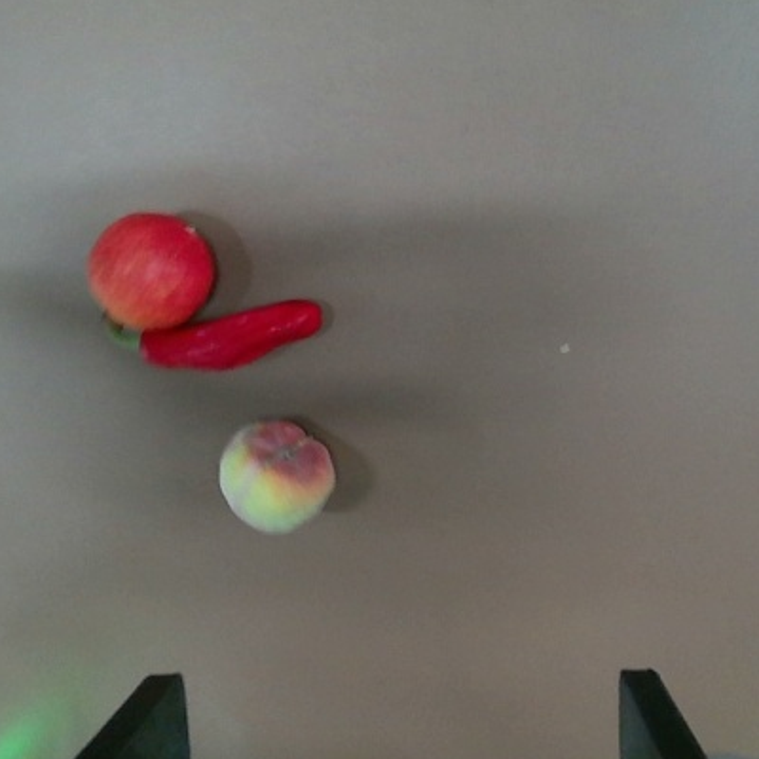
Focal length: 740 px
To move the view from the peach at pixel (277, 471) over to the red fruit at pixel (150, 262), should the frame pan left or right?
left
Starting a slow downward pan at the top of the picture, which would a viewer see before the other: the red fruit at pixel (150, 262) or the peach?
the red fruit
